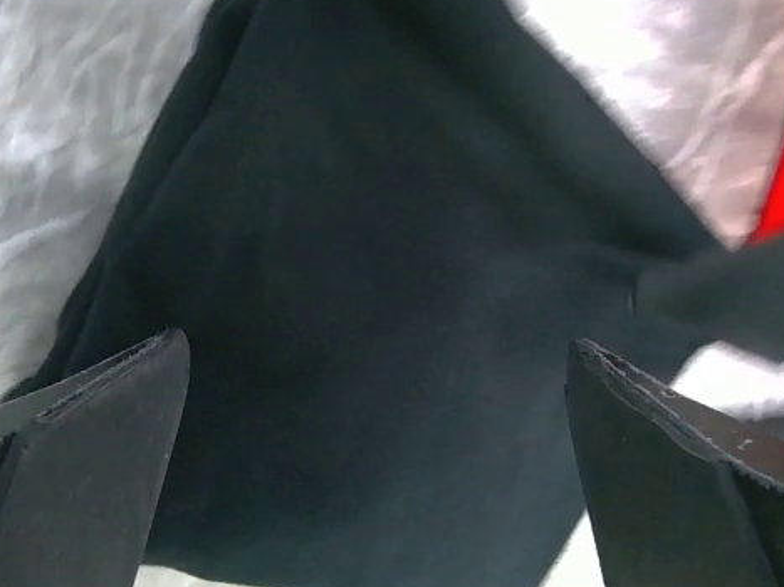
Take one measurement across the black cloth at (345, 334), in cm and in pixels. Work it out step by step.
Actual size: about 21.6 cm
Opposite edges: (182, 570), (544, 48)
Apparent size = sqrt((544 - 182)^2 + (570 - 48)^2) = 635 px
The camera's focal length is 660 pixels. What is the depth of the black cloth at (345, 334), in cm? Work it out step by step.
Distance = focal length * actual size / apparent size = 660 * 21.6 / 635 = 22.5 cm
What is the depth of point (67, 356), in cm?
17.4
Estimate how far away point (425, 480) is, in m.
0.262
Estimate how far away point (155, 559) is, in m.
0.208
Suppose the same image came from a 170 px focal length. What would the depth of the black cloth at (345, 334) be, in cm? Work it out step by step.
Distance = focal length * actual size / apparent size = 170 * 21.6 / 635 = 5.8 cm
